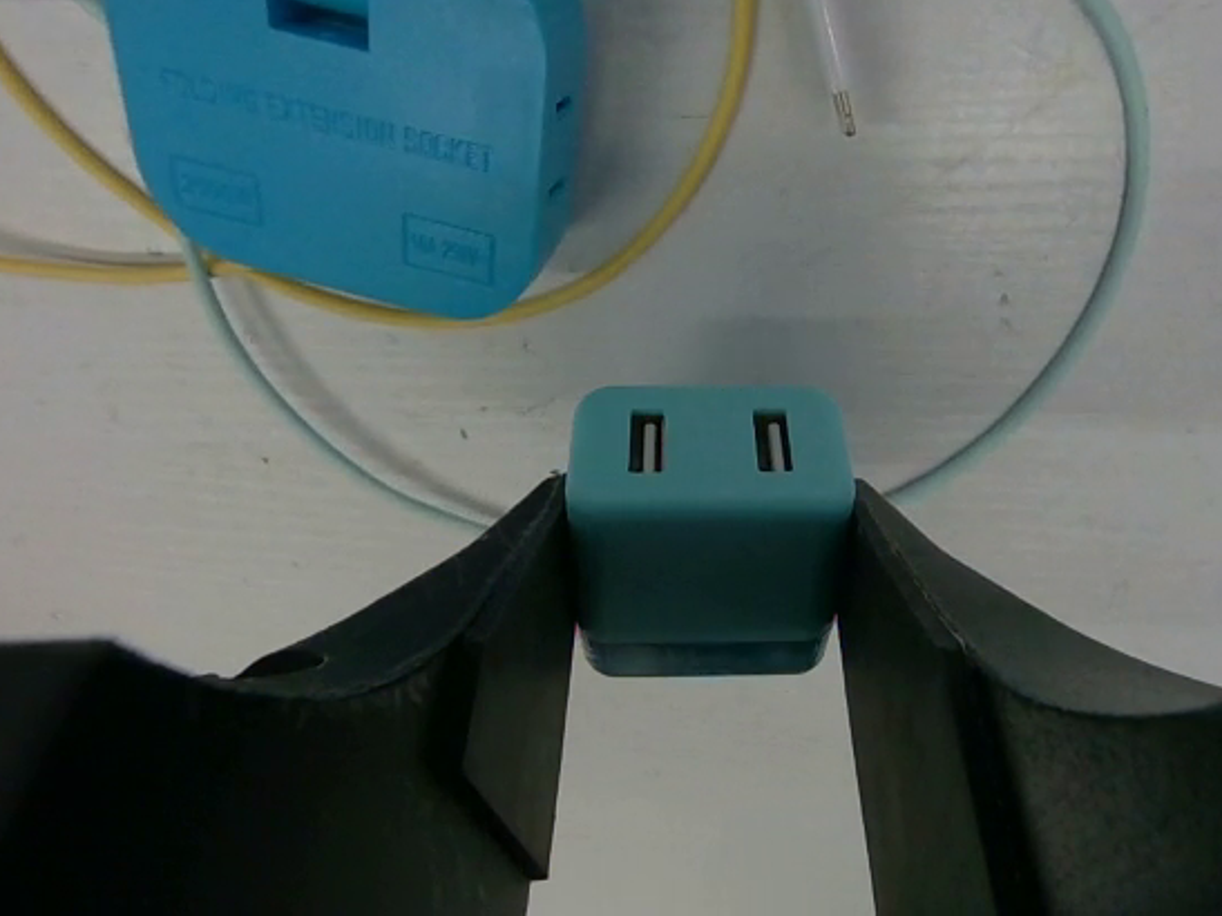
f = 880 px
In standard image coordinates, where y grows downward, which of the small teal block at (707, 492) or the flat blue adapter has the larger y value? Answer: The small teal block
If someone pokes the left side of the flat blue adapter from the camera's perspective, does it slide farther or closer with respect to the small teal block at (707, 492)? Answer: Closer
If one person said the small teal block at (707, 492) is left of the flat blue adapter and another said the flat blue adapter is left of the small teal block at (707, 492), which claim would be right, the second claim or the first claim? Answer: The second claim
